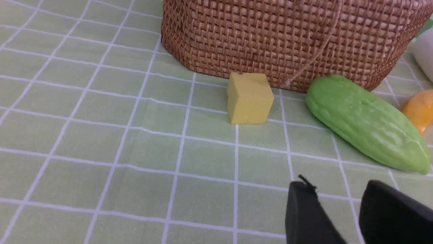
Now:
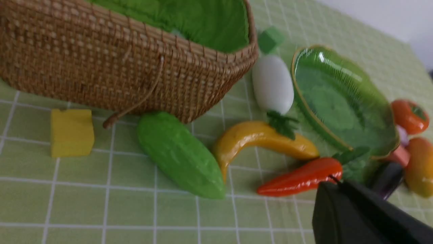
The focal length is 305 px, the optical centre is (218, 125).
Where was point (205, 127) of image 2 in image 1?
hidden
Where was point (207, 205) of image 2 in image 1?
[405, 182]
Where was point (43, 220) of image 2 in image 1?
[232, 177]
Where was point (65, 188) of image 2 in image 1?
[247, 151]
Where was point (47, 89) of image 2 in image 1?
[220, 66]
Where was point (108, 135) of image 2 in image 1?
[278, 108]
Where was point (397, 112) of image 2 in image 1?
out of view
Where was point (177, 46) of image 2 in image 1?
out of view
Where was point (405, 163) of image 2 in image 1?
out of view
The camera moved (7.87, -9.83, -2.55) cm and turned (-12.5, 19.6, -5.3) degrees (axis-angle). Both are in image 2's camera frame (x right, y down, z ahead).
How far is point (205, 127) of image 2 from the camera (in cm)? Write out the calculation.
Same point in image 1: hidden, so can't triangulate
Depth ≈ 41.0 cm
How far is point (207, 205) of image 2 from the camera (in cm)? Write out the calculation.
Same point in image 1: (405, 182)
Lens distortion: small
Corrected for the turn = (405, 182) rotated by (12.5, -19.6, 5.3) degrees = (278, 122)
Parallax in y = 122 - 205 = -83 px
Pixels from centre = 122 - 125 = -3 px
Depth = (focal length · move down - pixels from centre · move ahead) / parallax = (305 · (-9.83) - (-3) · (-2.55)) / (-83) = (-2998.15 - 7.65) / (-83) = -3005.8 / (-83) = 36.2 cm
